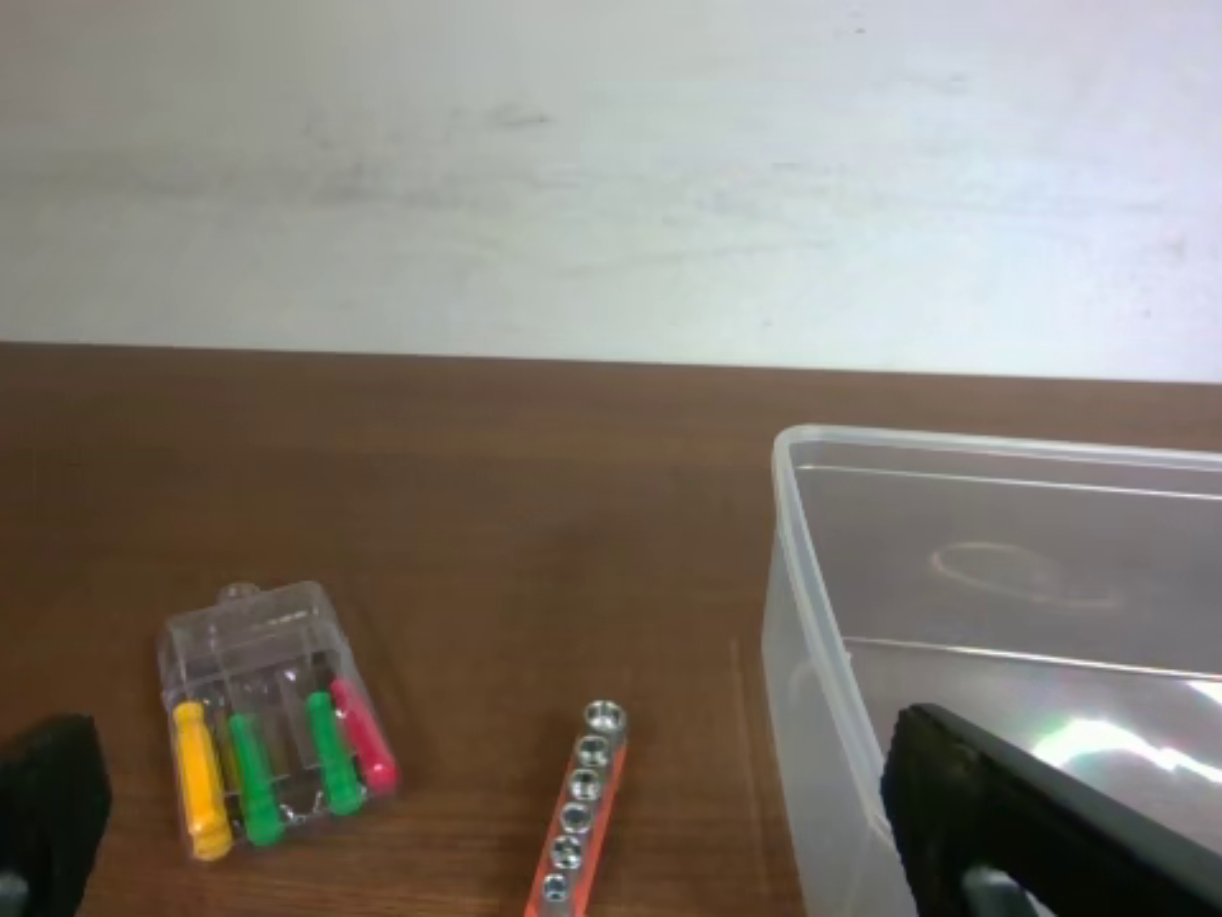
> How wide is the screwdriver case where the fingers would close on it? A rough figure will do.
72 mm.
